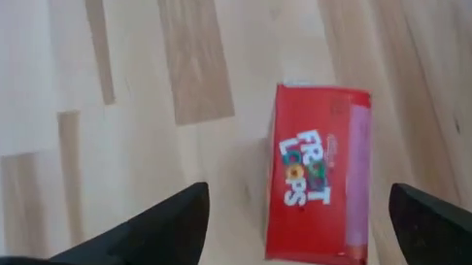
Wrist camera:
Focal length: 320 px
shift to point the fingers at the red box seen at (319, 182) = right 0.007 metres and up 0.002 metres
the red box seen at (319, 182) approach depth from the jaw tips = 0.008 metres
